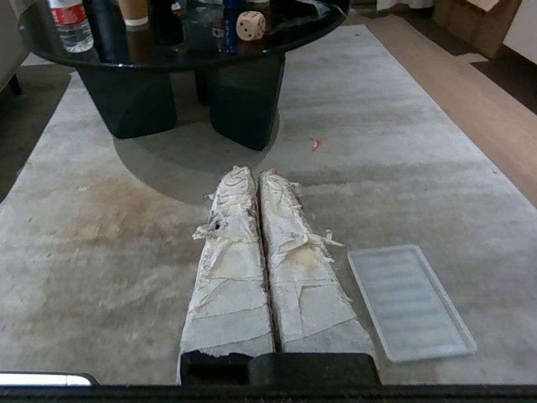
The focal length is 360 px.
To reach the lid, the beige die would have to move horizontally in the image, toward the right.
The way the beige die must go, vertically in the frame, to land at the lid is down.
